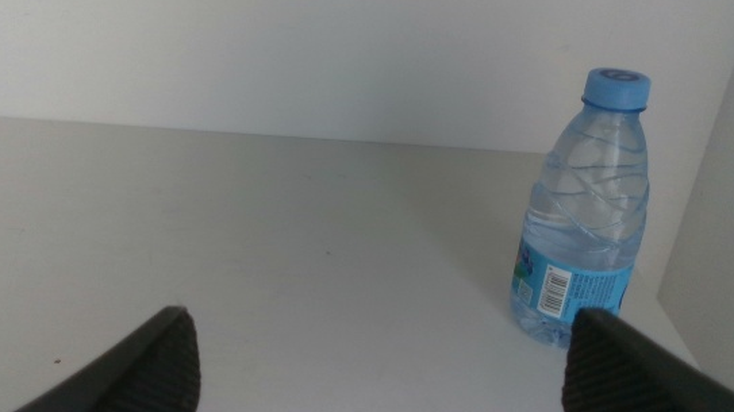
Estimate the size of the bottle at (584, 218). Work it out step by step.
Real span ≈ 16.4 cm
Edge pixels: (552, 343), (624, 70)
Apparent span = √((624 − 552)² + (343 − 70)²) = 282 px
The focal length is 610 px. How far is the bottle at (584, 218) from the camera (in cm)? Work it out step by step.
Distance = focal length × real span ÷ apparent span = 610 × 16.4 ÷ 282 = 35.5 cm
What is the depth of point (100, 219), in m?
0.48
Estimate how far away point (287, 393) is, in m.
0.33
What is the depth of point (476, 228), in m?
0.50
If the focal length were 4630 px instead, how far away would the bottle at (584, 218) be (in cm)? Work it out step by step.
Distance = focal length × real span ÷ apparent span = 4630 × 16.4 ÷ 282 = 269.3 cm
